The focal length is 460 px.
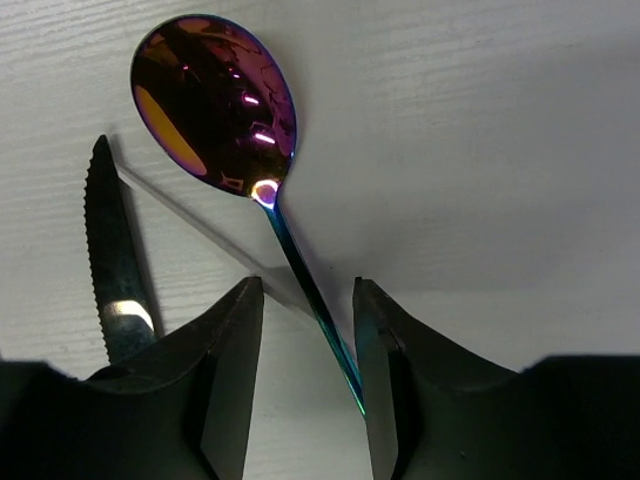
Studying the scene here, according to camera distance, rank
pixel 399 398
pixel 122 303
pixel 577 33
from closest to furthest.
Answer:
pixel 399 398 → pixel 577 33 → pixel 122 303

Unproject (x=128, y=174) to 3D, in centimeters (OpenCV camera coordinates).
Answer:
(-5.9, -2.0, 14.0)

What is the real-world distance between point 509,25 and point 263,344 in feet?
0.411

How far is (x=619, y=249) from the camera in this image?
0.493 ft

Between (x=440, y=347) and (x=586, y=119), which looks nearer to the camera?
(x=440, y=347)

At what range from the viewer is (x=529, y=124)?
136mm

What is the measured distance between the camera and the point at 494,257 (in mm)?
151

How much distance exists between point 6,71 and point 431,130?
126mm

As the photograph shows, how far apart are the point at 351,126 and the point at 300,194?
0.085 ft

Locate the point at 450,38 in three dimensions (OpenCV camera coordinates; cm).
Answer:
(3.6, -5.6, 12.7)

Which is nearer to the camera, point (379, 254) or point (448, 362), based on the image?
point (448, 362)

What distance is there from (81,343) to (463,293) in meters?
0.134

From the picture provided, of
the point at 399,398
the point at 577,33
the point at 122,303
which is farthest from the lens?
the point at 122,303

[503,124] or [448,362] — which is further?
[503,124]

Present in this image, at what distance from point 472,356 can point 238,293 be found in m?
0.063

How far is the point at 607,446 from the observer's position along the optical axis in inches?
1.21

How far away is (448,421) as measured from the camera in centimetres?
5.1

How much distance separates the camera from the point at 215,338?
92 mm

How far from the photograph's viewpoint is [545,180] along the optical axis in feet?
0.466

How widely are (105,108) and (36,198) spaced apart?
3.8 centimetres

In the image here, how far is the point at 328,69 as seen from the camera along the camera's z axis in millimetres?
130

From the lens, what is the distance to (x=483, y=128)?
0.136 meters

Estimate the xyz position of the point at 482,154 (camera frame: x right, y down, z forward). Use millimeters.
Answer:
(49, -26, 139)
